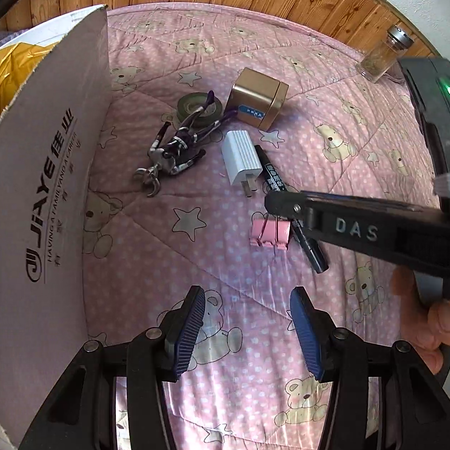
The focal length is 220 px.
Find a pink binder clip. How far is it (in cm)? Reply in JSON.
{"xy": [265, 235], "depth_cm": 18.6}
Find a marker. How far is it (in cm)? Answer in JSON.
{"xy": [315, 256], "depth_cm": 18.8}
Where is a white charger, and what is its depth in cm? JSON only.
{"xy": [244, 167], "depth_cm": 16.9}
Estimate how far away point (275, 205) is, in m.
0.163
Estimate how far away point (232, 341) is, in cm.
15.8
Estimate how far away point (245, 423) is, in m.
0.140
